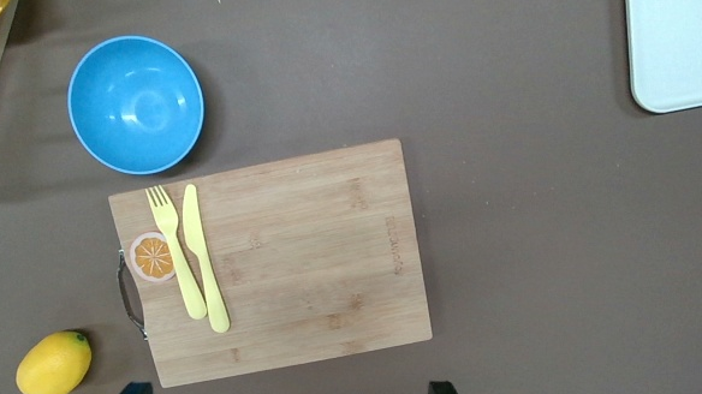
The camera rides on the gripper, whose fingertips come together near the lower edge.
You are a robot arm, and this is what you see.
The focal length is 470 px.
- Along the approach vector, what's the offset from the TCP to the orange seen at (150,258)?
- Still 36 centimeters.
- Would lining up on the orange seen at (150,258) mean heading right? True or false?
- false
